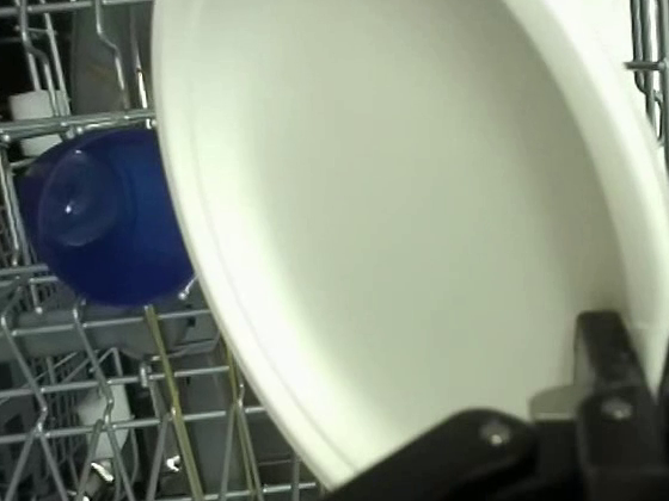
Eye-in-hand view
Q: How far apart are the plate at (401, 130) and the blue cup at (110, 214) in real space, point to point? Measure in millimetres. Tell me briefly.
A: Around 209 millimetres, point to point.
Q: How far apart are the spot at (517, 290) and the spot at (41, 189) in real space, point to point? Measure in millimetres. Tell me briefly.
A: Around 248 millimetres, point to point.
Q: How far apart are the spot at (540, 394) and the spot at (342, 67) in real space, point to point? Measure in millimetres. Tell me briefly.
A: Around 88 millimetres, point to point.
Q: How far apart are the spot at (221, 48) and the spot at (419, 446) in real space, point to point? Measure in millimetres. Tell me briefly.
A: Around 143 millimetres, point to point.
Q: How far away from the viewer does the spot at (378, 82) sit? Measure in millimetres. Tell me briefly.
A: Looks like 201 millimetres.
